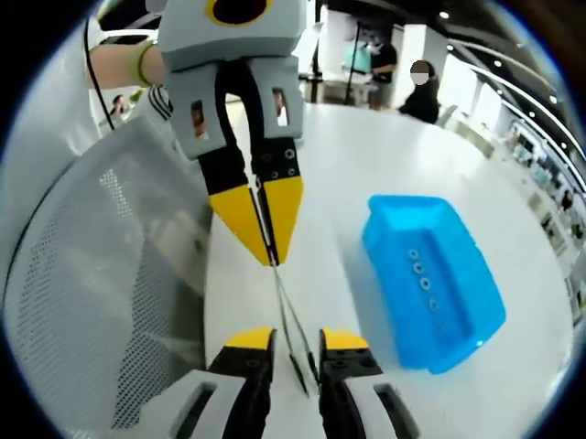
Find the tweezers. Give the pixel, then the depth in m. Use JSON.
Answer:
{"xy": [296, 362], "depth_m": 0.132}

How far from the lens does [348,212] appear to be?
239mm

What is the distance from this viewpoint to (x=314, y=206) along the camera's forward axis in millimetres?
243

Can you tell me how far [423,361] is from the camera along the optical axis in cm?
9.6

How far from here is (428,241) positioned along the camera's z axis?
20.8 centimetres

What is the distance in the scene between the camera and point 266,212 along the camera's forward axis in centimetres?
10.4

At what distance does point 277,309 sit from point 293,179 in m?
0.113

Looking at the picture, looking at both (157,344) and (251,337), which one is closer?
(251,337)

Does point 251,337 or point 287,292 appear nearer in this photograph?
point 251,337

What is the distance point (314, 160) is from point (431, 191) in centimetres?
22.4

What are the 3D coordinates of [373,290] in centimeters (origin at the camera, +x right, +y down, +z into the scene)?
(7.6, 5.5, 17.4)

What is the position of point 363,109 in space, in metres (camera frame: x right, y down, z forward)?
(0.263, -0.485, 0.610)

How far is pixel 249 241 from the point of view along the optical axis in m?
0.100

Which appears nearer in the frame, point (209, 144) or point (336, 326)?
point (209, 144)

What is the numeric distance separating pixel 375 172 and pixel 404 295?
240 millimetres

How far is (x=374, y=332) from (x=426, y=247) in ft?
0.427

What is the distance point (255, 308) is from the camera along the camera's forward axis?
0.525 ft

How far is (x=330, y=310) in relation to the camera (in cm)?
16.1
